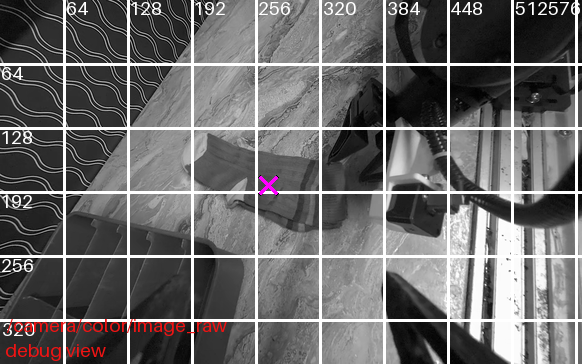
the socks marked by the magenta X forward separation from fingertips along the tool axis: 9 inches.
